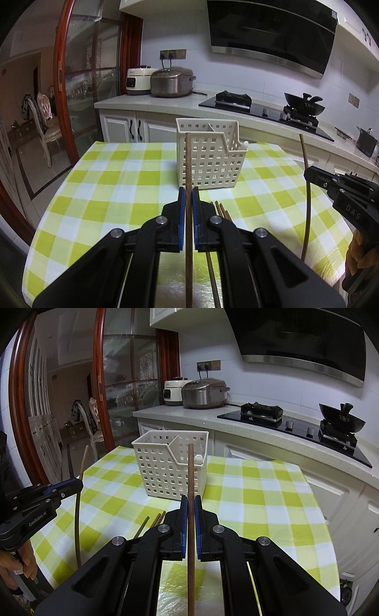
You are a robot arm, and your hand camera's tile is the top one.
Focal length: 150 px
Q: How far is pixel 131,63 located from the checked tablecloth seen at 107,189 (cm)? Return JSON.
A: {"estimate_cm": 138.1}
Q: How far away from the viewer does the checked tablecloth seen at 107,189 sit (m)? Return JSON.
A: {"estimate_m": 0.312}
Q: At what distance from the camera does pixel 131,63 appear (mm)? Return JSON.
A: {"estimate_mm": 1173}
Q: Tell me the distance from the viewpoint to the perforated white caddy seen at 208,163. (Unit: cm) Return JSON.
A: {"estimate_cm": 30.1}
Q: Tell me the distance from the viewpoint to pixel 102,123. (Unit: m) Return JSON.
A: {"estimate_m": 0.958}
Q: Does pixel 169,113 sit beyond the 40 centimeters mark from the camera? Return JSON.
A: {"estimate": true}
